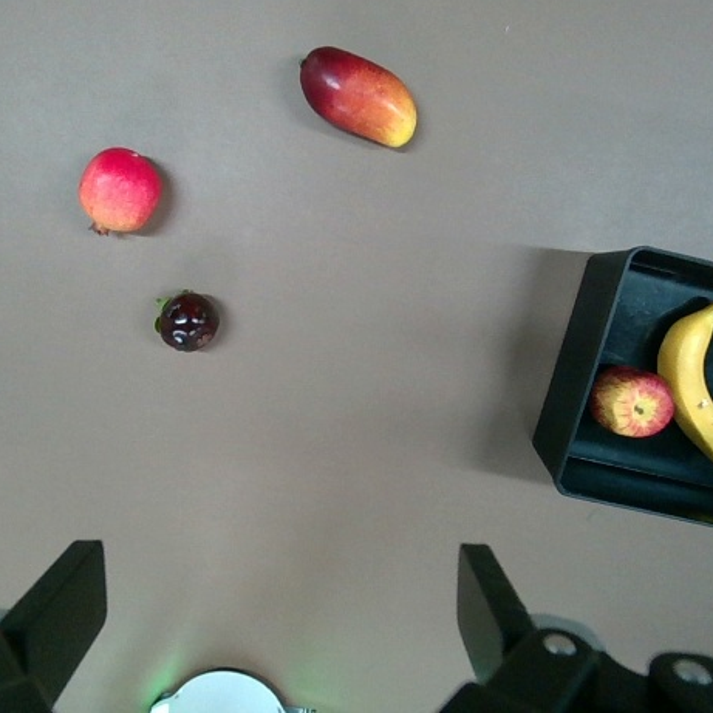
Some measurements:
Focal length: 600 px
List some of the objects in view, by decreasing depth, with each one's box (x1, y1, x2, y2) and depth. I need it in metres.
1. red apple: [589, 365, 674, 438], 0.586 m
2. red apple: [79, 147, 162, 235], 0.553 m
3. red apple: [300, 46, 418, 147], 0.546 m

